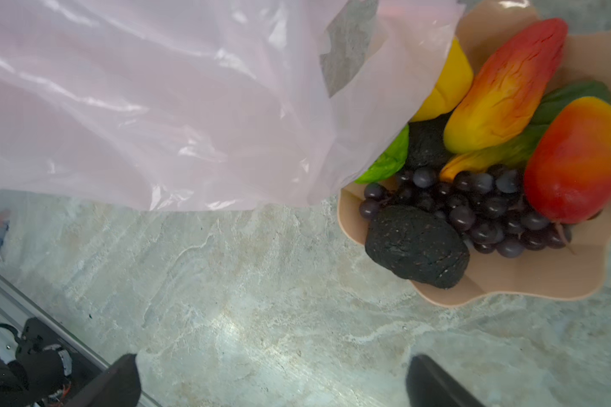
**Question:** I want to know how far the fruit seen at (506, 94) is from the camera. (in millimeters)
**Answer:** ~217 mm

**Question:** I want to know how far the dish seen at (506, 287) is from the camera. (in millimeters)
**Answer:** ~241 mm

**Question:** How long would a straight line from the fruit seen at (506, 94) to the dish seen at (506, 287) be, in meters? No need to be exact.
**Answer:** ~0.15 m

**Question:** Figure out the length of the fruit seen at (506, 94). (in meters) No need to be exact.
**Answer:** ~0.12 m

